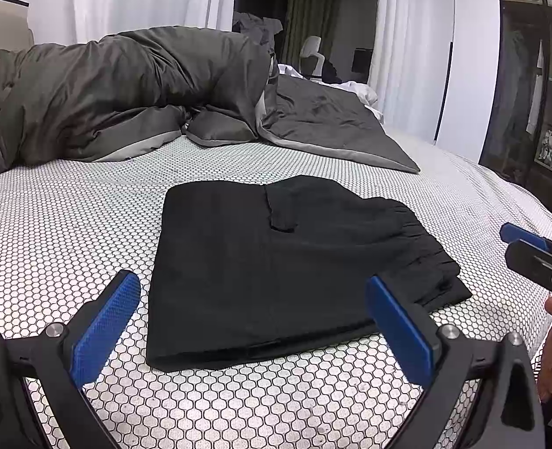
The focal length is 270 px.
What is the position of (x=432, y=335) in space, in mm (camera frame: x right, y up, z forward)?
(50, -36, 70)

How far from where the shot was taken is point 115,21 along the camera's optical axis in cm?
121.9

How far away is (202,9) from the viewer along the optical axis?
1295 millimetres

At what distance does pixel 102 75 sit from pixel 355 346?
0.742 meters

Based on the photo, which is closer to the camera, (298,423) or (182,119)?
(298,423)

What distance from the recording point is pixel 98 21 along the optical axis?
113.8 cm

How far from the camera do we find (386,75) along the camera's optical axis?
218.3cm

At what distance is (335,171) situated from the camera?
669 mm

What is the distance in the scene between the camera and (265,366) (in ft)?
0.680

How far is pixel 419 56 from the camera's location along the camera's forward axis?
2.040 m

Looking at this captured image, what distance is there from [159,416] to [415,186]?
0.710 metres

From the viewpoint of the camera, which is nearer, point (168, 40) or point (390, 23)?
point (168, 40)

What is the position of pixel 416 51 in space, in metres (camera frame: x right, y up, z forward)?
(1.456, 1.655, 2.035)

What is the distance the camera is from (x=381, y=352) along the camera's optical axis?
22.8 centimetres

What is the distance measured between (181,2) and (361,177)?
5.863ft

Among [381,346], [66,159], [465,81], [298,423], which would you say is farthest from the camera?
[465,81]

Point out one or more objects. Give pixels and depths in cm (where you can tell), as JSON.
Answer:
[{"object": "bunched dark grey duvet", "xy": [105, 94], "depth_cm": 51.9}, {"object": "open wardrobe", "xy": [544, 94]}, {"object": "honeycomb-patterned bed sheet", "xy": [31, 235], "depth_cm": 26.0}]

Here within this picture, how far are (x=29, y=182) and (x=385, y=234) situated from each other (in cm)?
65.2
